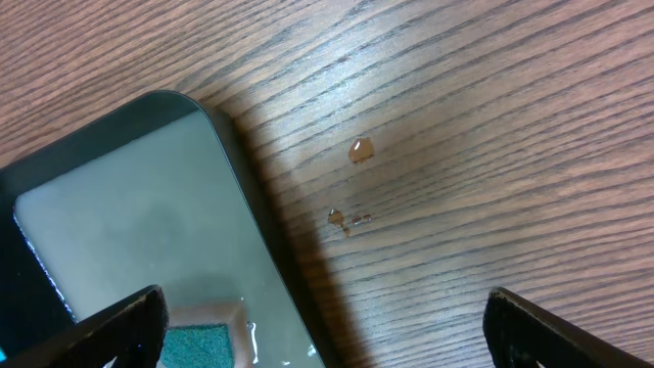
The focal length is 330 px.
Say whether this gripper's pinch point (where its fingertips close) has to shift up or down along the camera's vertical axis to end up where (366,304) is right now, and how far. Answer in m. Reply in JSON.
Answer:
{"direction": "down", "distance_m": 0.040}

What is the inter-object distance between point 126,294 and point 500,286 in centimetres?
24.0

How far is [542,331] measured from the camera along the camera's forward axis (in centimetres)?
7.1

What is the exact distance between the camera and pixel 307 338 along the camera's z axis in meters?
0.213

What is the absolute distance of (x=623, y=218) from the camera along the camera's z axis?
6.79 inches

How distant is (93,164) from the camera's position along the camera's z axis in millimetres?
206

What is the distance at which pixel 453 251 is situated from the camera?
0.189 m

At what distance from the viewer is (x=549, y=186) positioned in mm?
174

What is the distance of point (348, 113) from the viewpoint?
180mm

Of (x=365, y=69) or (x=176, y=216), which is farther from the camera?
(x=176, y=216)

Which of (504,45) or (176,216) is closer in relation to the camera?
(504,45)

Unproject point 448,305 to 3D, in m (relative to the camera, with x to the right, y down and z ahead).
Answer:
(0.074, 0.073, 0.197)

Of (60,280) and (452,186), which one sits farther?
(60,280)

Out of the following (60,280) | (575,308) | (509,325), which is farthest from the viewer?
(60,280)

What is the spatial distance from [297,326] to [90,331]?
16.2cm

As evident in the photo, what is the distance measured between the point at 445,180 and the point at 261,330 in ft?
0.492

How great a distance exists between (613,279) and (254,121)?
0.217 metres

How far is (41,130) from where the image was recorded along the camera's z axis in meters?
0.208

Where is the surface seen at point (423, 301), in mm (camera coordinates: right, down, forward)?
(60, 71, 198)

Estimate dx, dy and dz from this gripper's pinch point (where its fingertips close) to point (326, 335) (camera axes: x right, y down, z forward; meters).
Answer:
(0.002, 0.062, 0.114)

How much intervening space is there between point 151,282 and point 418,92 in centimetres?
20.5

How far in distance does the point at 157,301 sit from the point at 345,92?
132 millimetres

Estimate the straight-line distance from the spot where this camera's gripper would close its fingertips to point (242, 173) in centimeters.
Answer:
9.1

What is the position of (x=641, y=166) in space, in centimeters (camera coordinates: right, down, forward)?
(16.0, -0.8, 16.6)

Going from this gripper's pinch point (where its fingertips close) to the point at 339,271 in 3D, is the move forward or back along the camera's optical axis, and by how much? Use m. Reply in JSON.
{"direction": "forward", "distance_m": 0.106}

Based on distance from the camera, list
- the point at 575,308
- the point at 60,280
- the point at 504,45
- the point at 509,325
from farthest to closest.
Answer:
the point at 60,280 → the point at 575,308 → the point at 504,45 → the point at 509,325

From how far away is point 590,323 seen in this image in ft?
0.615
